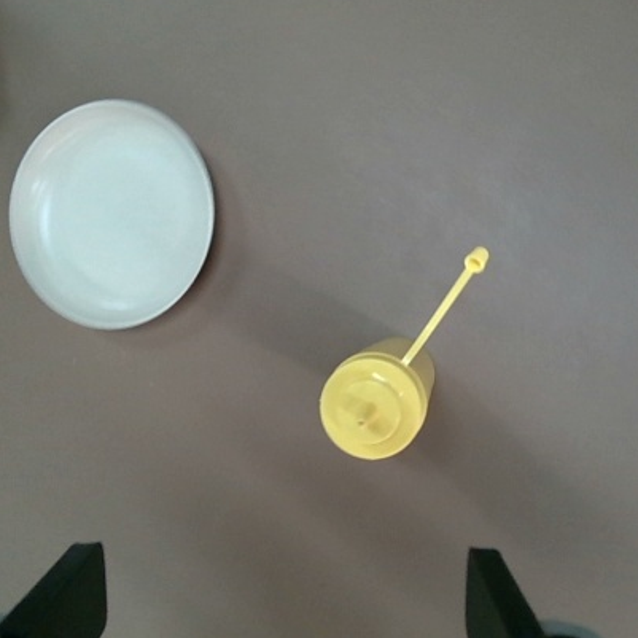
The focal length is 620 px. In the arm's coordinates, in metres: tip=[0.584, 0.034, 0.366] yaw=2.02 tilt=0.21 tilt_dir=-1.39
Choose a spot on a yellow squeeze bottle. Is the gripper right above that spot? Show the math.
Yellow squeeze bottle: pixel (376, 398)
Where the gripper would land: (379, 420)
Offset right in the picture ≈ -0.002 m
Offset up in the picture ≈ 0.012 m
Picture right, in the arm's axes = (cos(yaw), sin(yaw)) = (cos(2.02), sin(2.02)) = (-0.434, 0.901)
Picture up, in the arm's axes = (-sin(yaw), cos(yaw)) = (-0.901, -0.434)
Move = offset right × picture right + offset up × picture up = -0.002 × (-0.434, 0.901) + 0.012 × (-0.901, -0.434) = (-0.010, -0.007) m
New position = tip + move = (0.584, 0.034) + (-0.010, -0.007) = (0.574, 0.027) m
Length of the move = √((-0.010)² + (-0.007)²) = 0.012 m
Lined up (within 0.02 m)? 0.012 < 0.02, so yes
